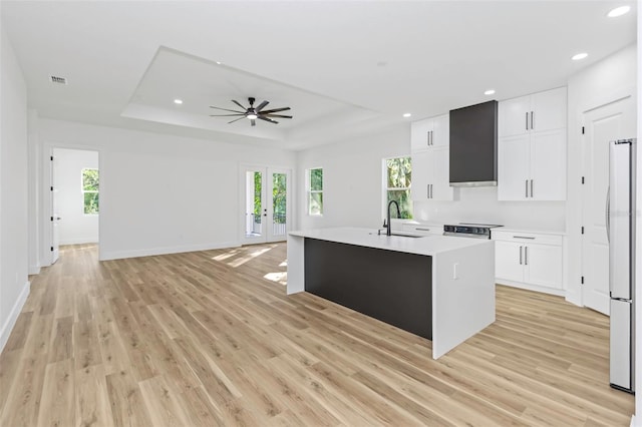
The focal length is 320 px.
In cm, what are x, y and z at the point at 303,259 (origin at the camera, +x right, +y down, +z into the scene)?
(-24, 63, 444)

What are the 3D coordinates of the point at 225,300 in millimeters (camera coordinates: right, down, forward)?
(-1191, 1079, 4023)

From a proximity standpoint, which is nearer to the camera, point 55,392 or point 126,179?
point 55,392

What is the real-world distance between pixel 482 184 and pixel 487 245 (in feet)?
8.03

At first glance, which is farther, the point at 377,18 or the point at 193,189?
the point at 193,189

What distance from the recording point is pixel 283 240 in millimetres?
9750

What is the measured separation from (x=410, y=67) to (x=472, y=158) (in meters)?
2.10

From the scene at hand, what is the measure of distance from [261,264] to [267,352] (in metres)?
3.68

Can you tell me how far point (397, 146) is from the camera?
22.7 ft

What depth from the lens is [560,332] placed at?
3.05m

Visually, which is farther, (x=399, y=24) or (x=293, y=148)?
(x=293, y=148)

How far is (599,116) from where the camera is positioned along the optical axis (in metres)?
3.57

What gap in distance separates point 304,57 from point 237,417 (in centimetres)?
326

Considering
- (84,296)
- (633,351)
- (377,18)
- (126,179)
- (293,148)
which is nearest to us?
(633,351)

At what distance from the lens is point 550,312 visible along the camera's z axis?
3598 mm

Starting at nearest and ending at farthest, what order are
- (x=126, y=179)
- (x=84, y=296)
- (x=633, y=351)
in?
(x=633, y=351) → (x=84, y=296) → (x=126, y=179)

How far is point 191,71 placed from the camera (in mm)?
4461

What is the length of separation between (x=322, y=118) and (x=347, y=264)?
4.52 meters

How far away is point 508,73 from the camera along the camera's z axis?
387 centimetres

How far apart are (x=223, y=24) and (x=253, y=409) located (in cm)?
296

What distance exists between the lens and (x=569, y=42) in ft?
10.2

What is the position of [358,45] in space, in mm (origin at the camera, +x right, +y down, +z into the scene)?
(370, -1655, 3188)

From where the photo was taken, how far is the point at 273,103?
20.1ft
